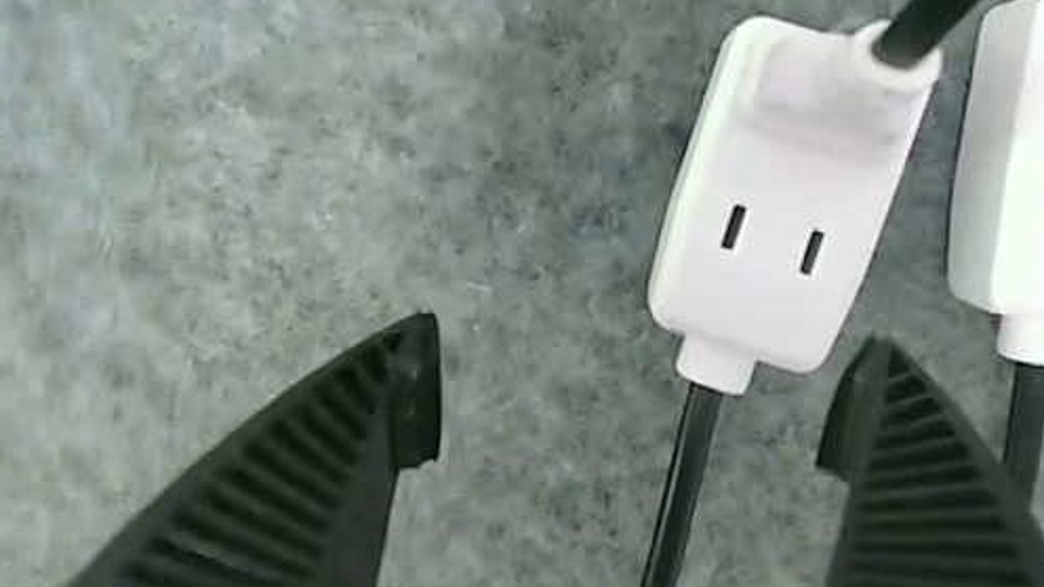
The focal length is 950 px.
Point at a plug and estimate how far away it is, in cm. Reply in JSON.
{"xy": [819, 81], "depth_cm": 12.3}
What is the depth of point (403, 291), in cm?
16.3
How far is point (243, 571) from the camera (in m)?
0.085
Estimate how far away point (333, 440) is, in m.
0.102
